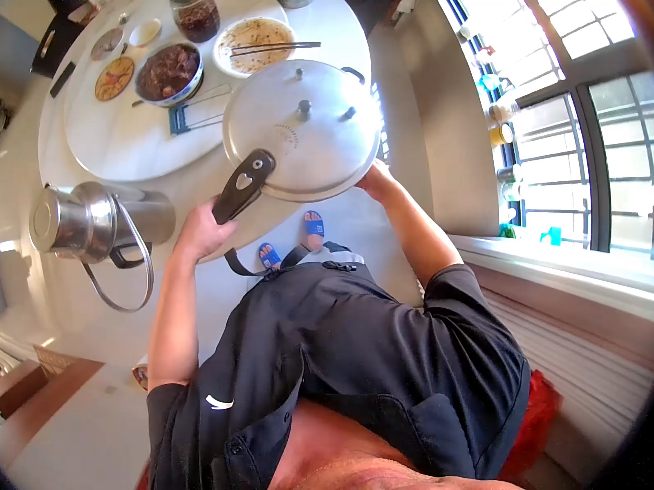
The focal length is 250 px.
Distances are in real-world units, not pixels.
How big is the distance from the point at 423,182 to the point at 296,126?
1407 mm

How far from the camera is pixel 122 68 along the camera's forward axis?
423mm

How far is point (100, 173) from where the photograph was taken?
19.72 inches

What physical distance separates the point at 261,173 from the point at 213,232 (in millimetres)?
123

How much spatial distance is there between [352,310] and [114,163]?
28.97 inches

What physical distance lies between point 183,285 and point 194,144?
39.4 centimetres

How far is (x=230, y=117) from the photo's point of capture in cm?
37.5

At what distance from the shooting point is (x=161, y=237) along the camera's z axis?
527 millimetres

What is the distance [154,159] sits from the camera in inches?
20.32

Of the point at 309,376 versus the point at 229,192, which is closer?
the point at 309,376

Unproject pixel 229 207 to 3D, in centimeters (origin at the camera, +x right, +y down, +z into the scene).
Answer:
(-16.1, -6.1, 39.2)

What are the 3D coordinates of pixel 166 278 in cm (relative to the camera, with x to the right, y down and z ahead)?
(-25.0, 5.7, 33.4)

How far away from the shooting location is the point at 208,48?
48.6cm

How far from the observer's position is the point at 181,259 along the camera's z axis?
1.111ft

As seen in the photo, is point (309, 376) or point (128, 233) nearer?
point (309, 376)

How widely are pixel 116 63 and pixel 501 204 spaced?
5.241ft

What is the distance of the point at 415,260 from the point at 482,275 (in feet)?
1.879

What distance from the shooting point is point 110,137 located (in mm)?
479

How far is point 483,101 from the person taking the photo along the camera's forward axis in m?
0.887

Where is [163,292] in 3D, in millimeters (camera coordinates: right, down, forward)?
(-255, 79, 330)
